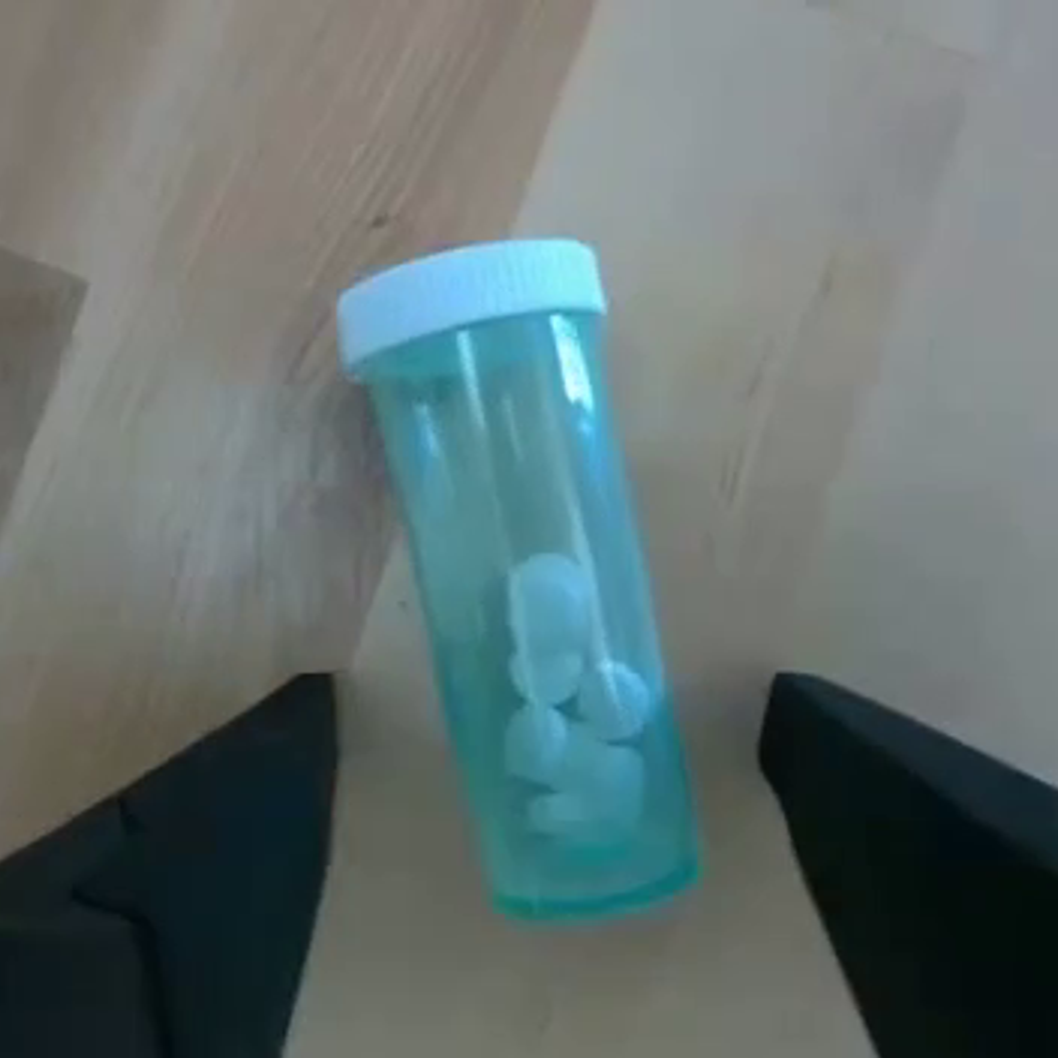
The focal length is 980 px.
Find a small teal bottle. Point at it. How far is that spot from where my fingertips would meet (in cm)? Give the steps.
Where the fingertips would meet: at (557, 720), depth ≈ 11.0 cm
Small teal bottle: at (473, 326), depth ≈ 9.4 cm
Forward = object depth - fingertip depth = 9.4 - 11.0 = -1.6 cm
Right of the fingertips ≈ -1.0 cm
Down from the fingertips ≈ -4.1 cm
Straight-line distance = √(forward² + right² + down²) = √((-1.6)² + (-1.0)² + (-4.1)²) = 4.5 cm
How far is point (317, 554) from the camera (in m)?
0.106
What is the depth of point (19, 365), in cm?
10.8
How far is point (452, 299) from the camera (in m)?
0.093
